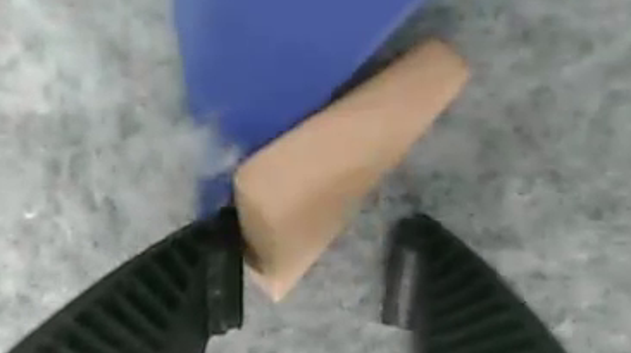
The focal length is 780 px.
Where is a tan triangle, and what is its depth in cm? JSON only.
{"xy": [304, 183], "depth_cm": 10.7}
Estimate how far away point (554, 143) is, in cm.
11.4
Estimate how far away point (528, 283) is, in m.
0.125
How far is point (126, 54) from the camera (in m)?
0.110
